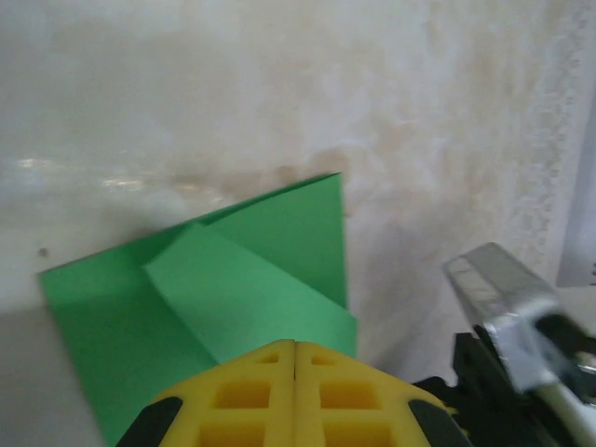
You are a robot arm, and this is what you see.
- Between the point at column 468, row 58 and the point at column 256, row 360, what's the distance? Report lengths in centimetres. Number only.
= 20.9
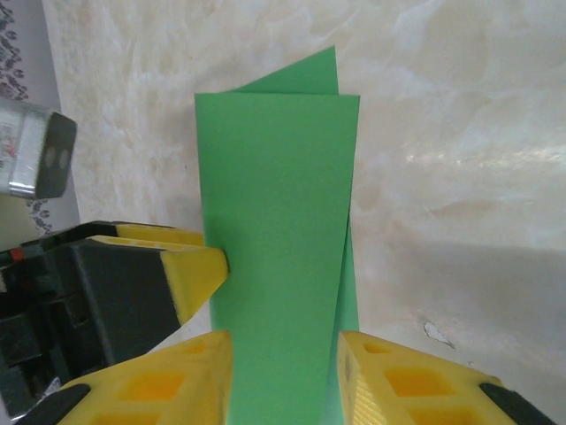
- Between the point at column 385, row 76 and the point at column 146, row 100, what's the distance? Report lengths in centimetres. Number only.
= 22.9
